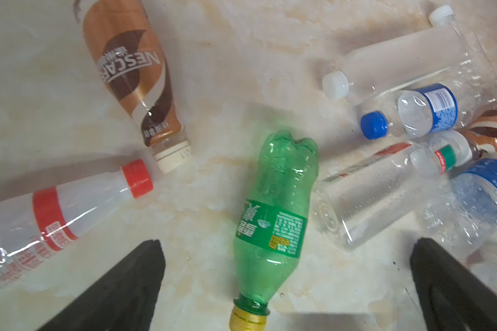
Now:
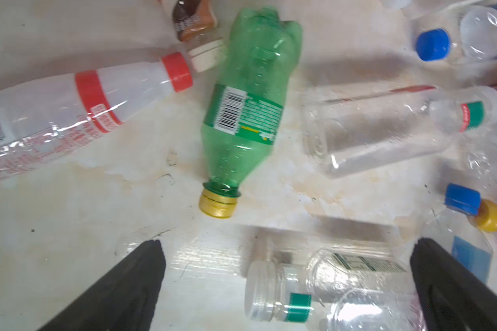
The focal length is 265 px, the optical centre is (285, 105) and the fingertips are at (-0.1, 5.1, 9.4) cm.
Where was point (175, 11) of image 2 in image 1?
[144, 121]
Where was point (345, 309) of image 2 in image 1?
out of view
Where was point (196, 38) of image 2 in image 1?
[162, 142]
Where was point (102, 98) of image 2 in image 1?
[59, 214]
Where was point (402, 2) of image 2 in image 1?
[341, 93]
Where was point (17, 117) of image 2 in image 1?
out of view
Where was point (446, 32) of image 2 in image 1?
[382, 114]
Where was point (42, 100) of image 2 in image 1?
out of view
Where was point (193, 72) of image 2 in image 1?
[156, 175]
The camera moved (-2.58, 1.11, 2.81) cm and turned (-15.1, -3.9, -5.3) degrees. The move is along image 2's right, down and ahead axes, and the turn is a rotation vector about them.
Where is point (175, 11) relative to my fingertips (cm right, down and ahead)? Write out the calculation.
In image 1: (144, 121)
Lens distortion: small, but non-square pixels can throw off triangulation
Depth by eye: about 21.1 cm
Right of the camera: about -8.8 cm
Down from the camera: about -7.0 cm
From the fingertips = (right, down, depth) - fingertips = (-8.8, -7.0, 21.1) - (-0.1, 5.1, 9.4) = (-8.7, -12.1, 11.7) cm
Between the fingers? no
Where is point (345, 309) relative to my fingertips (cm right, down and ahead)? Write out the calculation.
In image 1: out of view, so can't triangulate
Depth by eye: about 21.7 cm
Right of the camera: about 4.9 cm
Down from the camera: about 15.7 cm
From the fingertips = (right, down, depth) - fingertips = (4.9, 15.7, 21.7) - (-0.1, 5.1, 9.4) = (5.0, 10.6, 12.3) cm
Between the fingers? no
